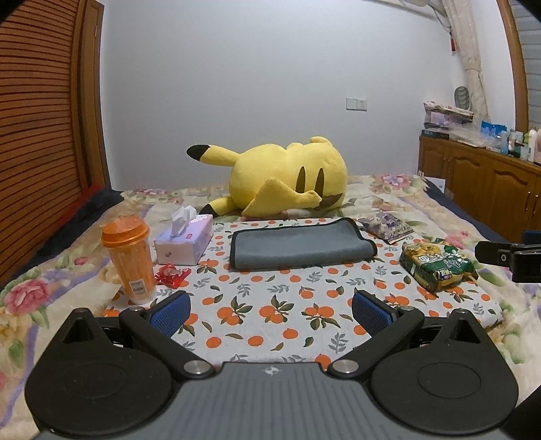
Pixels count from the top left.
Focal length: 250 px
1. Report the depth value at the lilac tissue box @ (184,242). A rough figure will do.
0.48 m
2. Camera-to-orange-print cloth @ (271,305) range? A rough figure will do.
0.39 m
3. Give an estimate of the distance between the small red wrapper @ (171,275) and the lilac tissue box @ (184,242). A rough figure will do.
0.07 m
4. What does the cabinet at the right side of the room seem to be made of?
Brown wood
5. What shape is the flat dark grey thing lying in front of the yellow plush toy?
It is roughly rectangular.
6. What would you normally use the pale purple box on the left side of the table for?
Dispensing tissues
